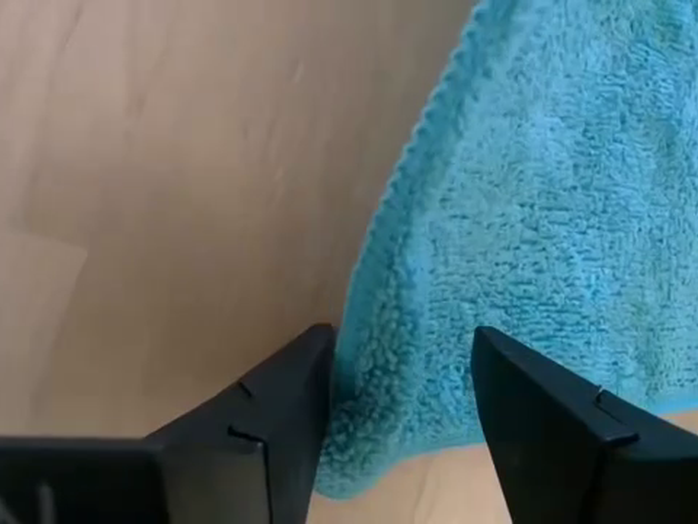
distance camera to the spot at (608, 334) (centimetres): 15
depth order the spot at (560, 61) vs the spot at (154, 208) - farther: spot at (560, 61)
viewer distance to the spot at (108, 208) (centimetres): 9
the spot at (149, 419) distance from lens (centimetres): 10
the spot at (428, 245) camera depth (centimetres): 13
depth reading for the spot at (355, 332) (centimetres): 11
